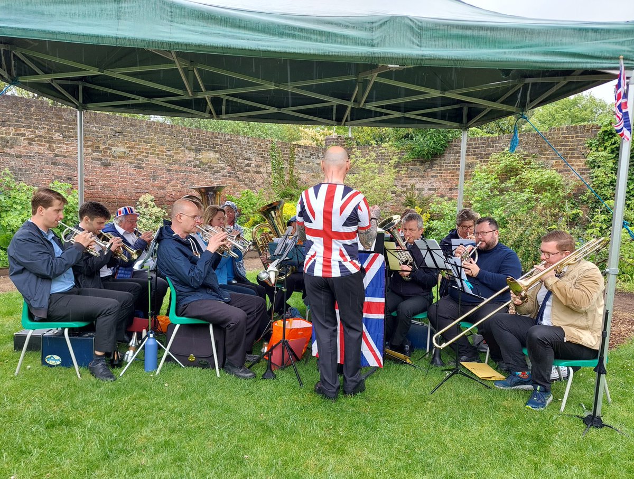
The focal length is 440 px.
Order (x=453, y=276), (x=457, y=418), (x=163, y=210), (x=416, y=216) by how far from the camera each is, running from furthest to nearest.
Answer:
(x=163, y=210)
(x=416, y=216)
(x=453, y=276)
(x=457, y=418)

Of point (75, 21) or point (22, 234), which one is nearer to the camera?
point (75, 21)

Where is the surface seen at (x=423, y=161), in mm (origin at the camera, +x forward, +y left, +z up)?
(13383, -3255, 2375)

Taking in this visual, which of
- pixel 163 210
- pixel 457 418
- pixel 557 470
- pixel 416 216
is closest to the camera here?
pixel 557 470

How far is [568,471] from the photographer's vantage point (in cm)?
257

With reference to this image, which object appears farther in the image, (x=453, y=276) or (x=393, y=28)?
(x=453, y=276)

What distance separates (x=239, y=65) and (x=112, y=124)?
25.2 feet

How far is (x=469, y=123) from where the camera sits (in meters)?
6.26

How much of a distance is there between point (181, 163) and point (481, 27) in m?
10.7

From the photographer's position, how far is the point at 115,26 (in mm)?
2633

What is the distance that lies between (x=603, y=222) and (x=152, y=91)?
31.6 ft

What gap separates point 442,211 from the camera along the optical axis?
1223 cm

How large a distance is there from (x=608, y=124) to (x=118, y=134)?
38.8 feet

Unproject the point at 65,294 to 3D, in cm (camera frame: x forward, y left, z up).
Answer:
(376, 216, -47)

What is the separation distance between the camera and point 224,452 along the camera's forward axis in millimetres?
2664

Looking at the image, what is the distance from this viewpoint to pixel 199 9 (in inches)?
105

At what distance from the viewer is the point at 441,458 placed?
8.85 feet

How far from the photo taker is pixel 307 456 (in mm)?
2672

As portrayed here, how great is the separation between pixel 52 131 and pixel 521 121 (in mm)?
17112

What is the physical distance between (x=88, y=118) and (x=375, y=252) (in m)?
9.57

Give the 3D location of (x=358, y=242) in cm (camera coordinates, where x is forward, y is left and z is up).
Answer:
(346, -33, -3)

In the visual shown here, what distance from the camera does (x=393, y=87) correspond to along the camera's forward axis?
216 inches

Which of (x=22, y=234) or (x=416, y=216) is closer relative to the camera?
(x=22, y=234)
